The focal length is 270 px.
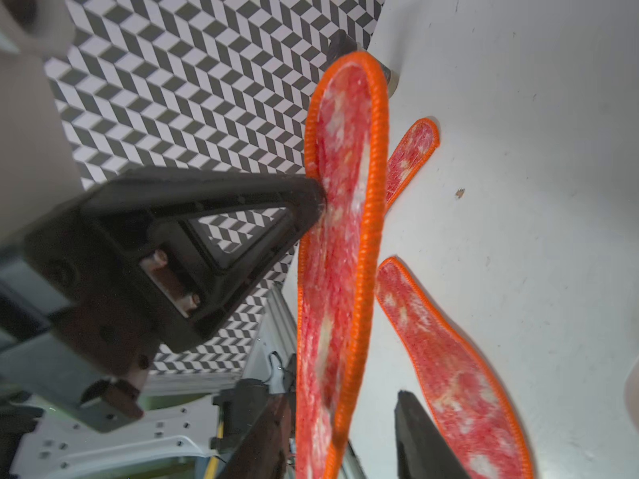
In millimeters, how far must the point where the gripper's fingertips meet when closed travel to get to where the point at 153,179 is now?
99

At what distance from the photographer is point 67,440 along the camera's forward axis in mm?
294

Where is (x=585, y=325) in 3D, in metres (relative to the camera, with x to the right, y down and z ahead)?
(0.185, 0.056, 0.181)

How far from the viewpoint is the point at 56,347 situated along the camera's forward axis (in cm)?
7.6

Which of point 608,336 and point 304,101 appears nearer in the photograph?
point 608,336

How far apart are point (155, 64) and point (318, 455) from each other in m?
0.504

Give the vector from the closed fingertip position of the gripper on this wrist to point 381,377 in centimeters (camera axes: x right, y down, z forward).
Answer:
(7.4, 10.3, 22.7)

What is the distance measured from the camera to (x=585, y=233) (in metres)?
0.191

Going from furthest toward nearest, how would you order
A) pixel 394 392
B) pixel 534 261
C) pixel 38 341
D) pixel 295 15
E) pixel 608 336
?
pixel 295 15 → pixel 394 392 → pixel 534 261 → pixel 608 336 → pixel 38 341

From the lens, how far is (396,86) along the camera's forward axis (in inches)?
15.63

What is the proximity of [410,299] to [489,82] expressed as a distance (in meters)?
0.227

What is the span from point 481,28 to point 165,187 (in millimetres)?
366

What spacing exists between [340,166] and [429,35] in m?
0.378

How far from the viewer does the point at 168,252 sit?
0.350 ft

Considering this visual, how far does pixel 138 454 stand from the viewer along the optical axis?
0.302m

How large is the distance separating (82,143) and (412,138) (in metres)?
0.473

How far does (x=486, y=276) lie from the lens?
241mm

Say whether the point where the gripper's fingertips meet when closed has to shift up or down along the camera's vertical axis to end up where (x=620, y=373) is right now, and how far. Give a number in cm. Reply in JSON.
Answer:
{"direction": "down", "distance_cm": 2.4}

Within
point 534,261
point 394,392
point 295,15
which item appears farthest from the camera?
point 295,15

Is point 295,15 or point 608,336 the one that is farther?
point 295,15

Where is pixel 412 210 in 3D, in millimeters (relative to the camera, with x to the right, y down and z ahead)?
(115, -33, 327)

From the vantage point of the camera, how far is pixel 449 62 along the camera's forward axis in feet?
1.070

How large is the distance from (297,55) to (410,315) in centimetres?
44.8

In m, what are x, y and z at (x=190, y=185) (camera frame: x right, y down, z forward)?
(-0.049, -0.019, 0.104)

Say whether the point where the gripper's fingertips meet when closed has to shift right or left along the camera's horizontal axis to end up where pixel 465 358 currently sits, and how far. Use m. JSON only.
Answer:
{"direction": "right", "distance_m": 0.131}

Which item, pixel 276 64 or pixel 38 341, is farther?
pixel 276 64

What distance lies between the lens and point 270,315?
61.9cm
